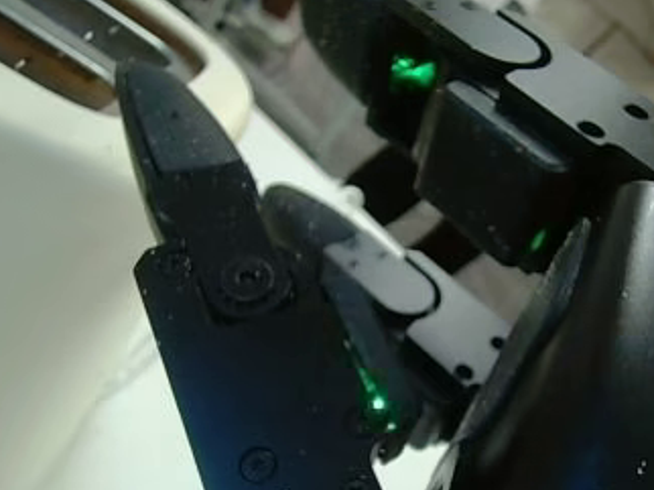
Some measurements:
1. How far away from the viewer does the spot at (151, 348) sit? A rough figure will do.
Approx. 34 cm.
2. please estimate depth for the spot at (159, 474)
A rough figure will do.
Approx. 29 cm.
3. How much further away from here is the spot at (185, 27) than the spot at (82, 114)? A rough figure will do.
Approx. 9 cm.
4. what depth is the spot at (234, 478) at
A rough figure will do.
Approx. 7 cm.
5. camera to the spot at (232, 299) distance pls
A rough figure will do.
Approx. 8 cm.
